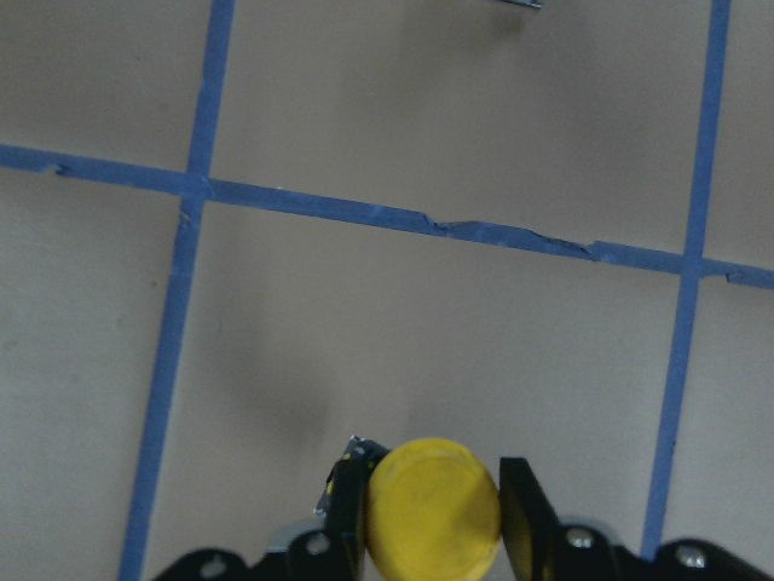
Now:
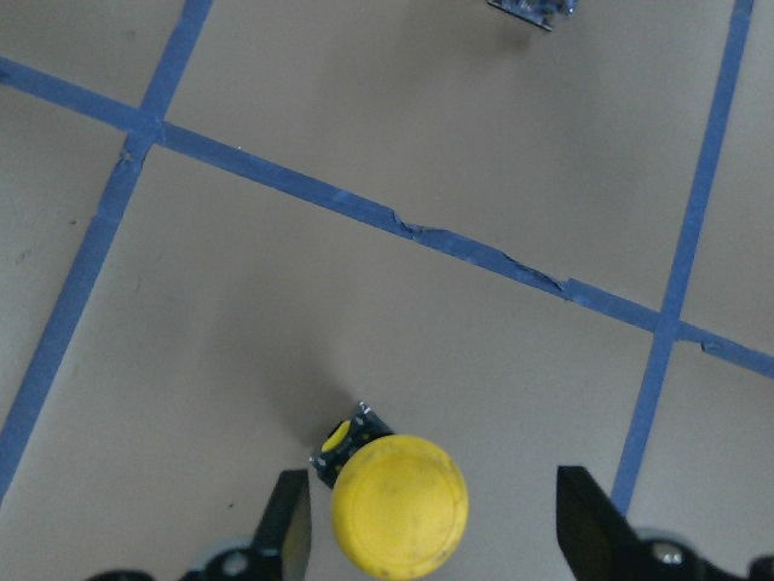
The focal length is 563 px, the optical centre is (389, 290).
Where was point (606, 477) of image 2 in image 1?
[653, 411]
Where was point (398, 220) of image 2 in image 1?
[431, 222]
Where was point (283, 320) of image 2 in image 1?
[348, 330]
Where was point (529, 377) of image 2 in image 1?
[571, 336]
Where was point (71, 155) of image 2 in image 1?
[138, 226]
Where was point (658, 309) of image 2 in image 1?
[681, 251]
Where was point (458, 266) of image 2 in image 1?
[491, 252]
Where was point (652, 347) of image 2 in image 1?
[680, 288]
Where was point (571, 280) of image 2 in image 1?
[597, 242]
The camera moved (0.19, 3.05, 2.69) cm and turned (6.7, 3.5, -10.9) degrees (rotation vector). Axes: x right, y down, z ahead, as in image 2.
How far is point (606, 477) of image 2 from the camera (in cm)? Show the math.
Match in image 1: (653, 411)
Lens distortion: small
With the camera's turn undone = (653, 411) rotated by (-6.7, -3.5, 10.9) degrees = (587, 523)
Shift in y = 523 - 477 = 46 px
Pixels from centre = 523 - 290 = 233 px
Depth = (focal length * move down - pixels from centre * move ahead) / shift = (563 * 3.05 - 233 * 2.69) / 46 = (1717.15 - 626.77) / 46 = 1090.38 / 46 = 23.7 cm
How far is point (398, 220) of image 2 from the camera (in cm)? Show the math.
Match in image 1: (431, 222)
Lens distortion: small
With the camera's turn undone = (431, 222) rotated by (-6.7, -3.5, 10.9) degrees = (402, 294)
Shift in y = 294 - 220 = 74 px
Pixels from centre = 294 - 290 = 4 px
Depth = (focal length * move down - pixels from centre * move ahead) / shift = (563 * 3.05 - 4 * 2.69) / 74 = (1717.15 - 10.76) / 74 = 1706.39 / 74 = 23.1 cm
